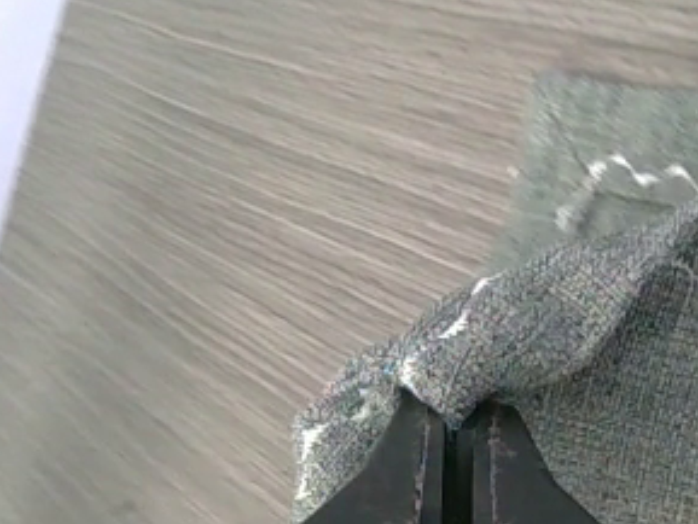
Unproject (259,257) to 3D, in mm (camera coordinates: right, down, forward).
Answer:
(-28, -1, 315)

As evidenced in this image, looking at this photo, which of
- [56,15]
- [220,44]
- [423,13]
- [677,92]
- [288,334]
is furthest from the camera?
[56,15]

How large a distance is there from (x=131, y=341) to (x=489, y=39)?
18.3 cm

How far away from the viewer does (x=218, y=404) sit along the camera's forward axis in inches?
12.59

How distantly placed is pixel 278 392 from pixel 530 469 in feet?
0.645

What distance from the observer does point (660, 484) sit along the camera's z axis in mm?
178

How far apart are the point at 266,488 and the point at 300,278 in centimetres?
6.6

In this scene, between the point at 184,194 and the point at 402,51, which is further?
the point at 184,194

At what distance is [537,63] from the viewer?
0.243 meters

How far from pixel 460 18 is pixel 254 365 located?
0.126 m

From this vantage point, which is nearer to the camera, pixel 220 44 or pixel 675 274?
pixel 675 274

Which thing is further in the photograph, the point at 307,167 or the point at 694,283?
the point at 307,167

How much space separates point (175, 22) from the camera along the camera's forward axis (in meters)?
0.372

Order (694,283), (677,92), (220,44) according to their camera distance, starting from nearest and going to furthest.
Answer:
(694,283) → (677,92) → (220,44)

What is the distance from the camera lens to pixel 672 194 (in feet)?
0.683

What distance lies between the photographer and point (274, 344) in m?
0.303

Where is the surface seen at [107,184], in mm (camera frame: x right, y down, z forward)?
(-94, -30, 393)

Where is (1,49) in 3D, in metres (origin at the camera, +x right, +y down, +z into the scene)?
(-0.167, -0.103, 0.494)

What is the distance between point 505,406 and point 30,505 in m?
0.317

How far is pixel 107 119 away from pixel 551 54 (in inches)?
8.56

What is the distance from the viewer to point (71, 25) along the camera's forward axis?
434 millimetres

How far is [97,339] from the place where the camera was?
381 mm

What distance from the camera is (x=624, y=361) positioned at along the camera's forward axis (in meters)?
0.180
